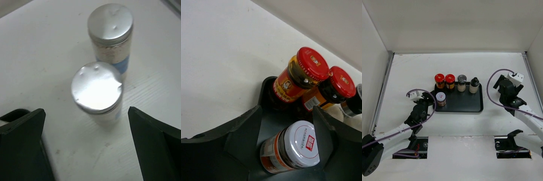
How far to the side of the end effector does the red-lidded jars @ x=303, y=73 lie?
a. 2.4 cm to the right
b. 2.4 cm to the left
a
Give me the range from the camera to the red-lidded jars @ x=303, y=73.
a. 4.7 cm
b. 22.7 cm
c. 13.4 cm
d. 7.9 cm
b
